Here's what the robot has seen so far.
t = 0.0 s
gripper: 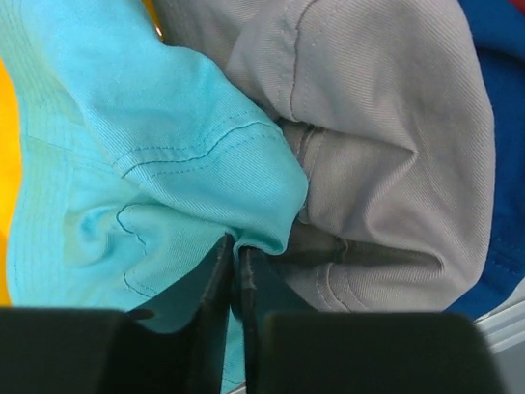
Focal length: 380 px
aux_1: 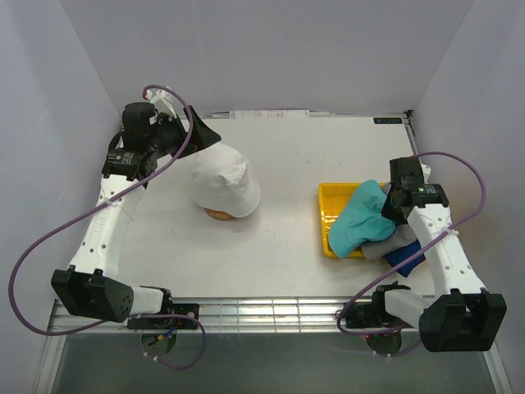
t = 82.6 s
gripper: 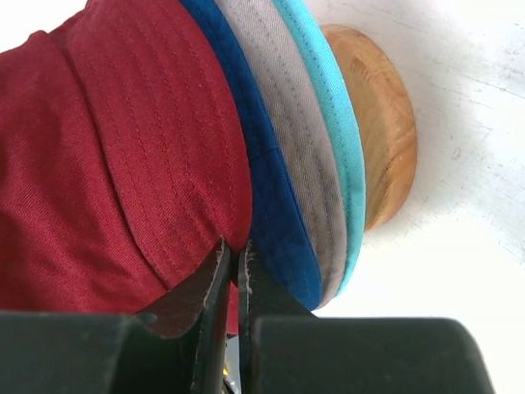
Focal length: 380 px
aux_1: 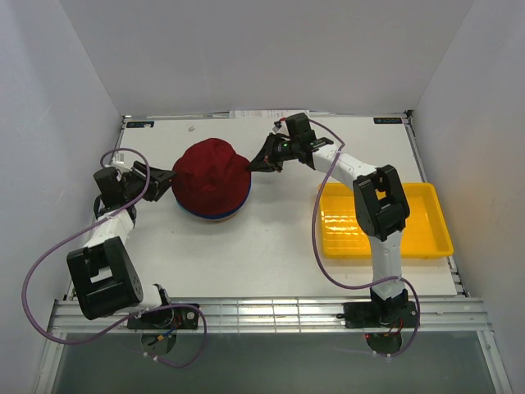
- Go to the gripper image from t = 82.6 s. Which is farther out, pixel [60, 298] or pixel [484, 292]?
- Pixel [484, 292].
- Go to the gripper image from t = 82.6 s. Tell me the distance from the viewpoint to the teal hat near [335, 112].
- 131 mm.
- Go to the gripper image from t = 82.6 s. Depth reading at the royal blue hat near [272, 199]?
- 139 mm.
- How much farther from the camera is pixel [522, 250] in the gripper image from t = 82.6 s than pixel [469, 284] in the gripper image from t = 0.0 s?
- 56 mm.
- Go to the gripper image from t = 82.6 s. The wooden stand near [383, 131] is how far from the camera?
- 218 mm.
